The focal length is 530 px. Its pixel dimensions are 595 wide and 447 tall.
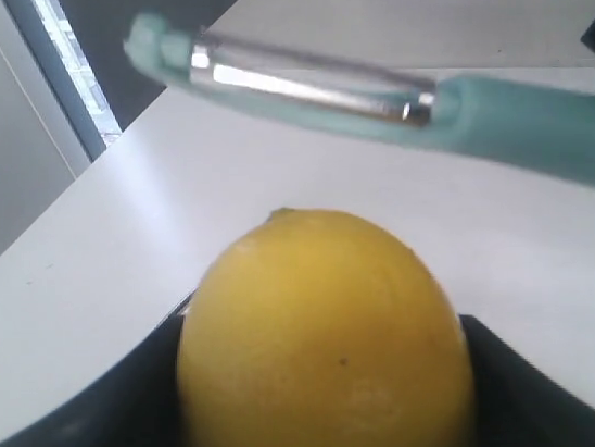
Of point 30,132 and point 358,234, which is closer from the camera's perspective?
point 358,234

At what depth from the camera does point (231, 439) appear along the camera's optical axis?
8.5cm

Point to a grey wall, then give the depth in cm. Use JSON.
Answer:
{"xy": [12, 169], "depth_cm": 89.0}

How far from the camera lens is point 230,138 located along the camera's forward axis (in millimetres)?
705

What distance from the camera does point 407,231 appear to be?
1.661 ft

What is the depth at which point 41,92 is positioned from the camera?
845 mm

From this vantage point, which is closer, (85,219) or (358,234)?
(358,234)

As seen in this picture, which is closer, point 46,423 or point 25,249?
point 46,423

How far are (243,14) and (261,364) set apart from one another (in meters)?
1.07

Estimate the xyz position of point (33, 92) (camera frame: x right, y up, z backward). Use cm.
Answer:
(-40.7, 20.1, -83.9)

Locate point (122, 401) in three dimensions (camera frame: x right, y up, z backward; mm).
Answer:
(-26, -27, -82)

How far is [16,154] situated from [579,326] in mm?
847

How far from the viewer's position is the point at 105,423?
0.08 metres

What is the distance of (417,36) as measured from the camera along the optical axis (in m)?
0.81

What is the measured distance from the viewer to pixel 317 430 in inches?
3.19

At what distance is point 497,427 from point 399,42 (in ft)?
2.60

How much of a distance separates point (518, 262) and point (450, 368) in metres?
0.40

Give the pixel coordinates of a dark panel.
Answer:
(165,5)

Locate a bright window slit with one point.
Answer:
[67, 49]

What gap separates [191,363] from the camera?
9.4 centimetres
